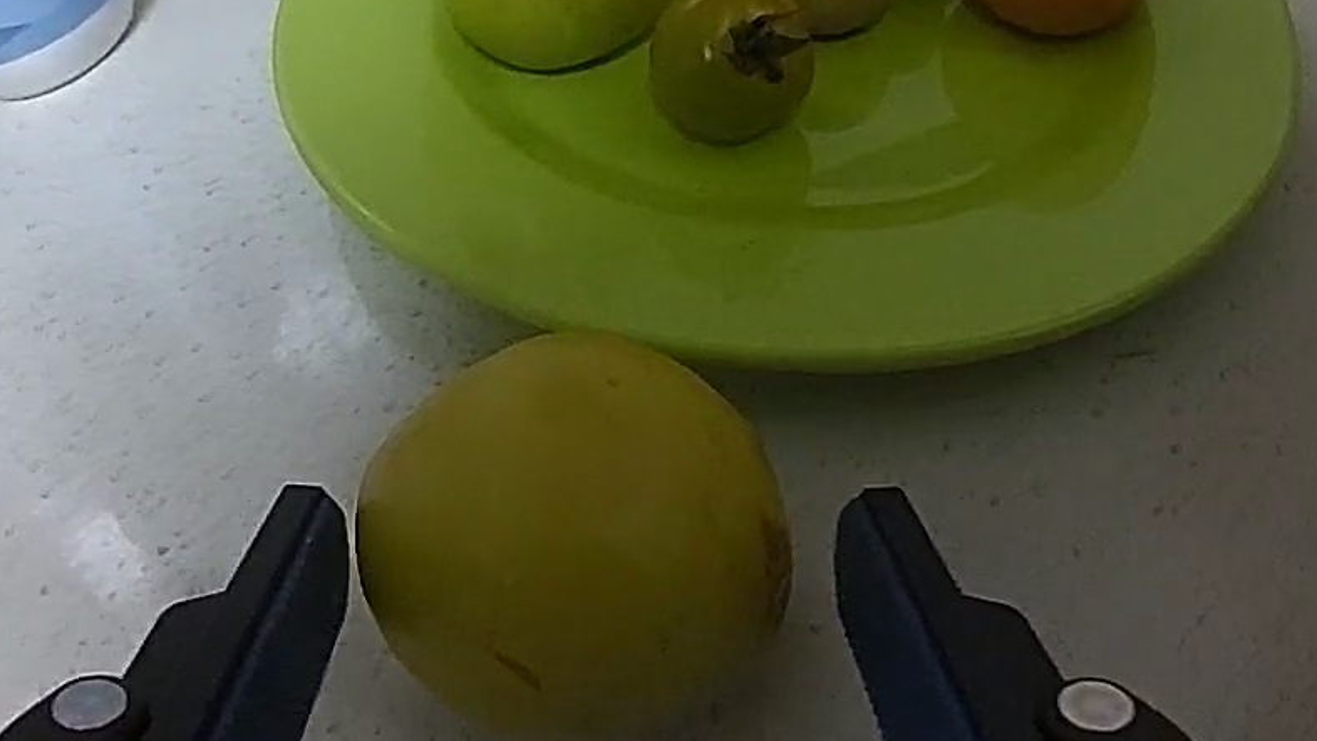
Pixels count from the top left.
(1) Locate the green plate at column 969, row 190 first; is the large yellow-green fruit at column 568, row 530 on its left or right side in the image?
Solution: Left.
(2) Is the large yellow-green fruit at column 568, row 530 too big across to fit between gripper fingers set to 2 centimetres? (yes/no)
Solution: Yes.
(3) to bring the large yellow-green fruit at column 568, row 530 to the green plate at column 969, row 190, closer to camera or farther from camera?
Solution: Farther.
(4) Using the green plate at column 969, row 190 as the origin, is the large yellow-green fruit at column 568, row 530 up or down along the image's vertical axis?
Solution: Down.
